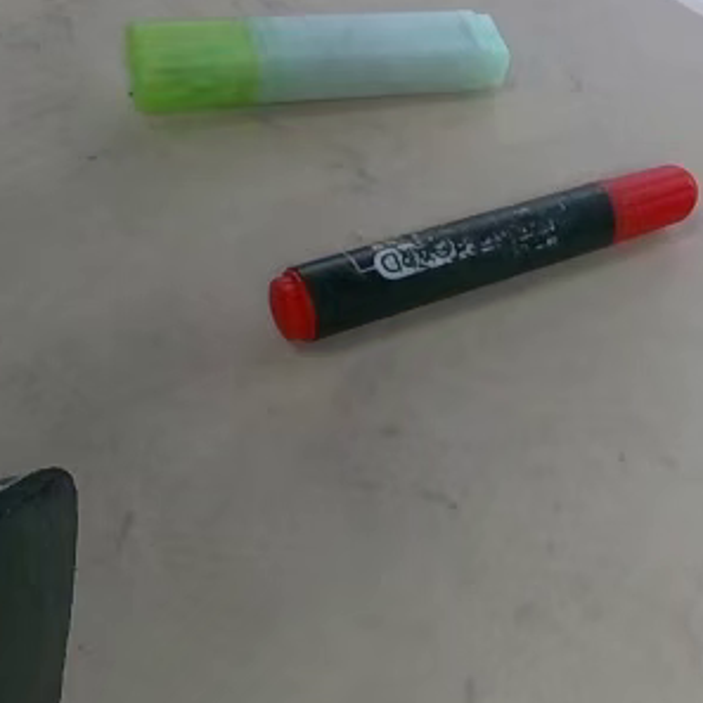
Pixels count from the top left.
1. How much is the width of the marker?
Roughly 1.5 cm
2. How much distance separates the camera from the marker?
Roughly 20.6 cm
